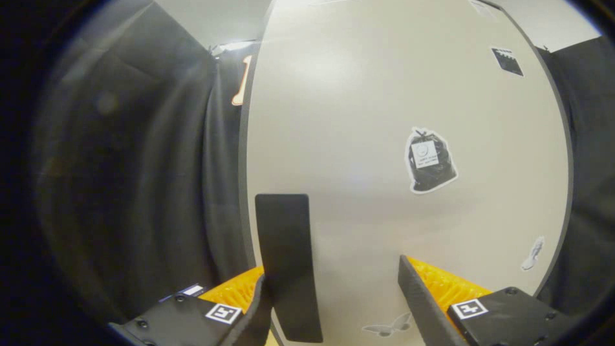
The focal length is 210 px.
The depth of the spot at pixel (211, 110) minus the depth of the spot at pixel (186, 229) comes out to 11.3 centimeters.
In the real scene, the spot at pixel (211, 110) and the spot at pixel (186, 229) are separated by 58.7 centimeters, point to point.
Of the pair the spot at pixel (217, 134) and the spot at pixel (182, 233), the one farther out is the spot at pixel (217, 134).
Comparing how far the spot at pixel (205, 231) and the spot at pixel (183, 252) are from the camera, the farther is the spot at pixel (205, 231).
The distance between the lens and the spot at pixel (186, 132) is 77.4 centimeters.
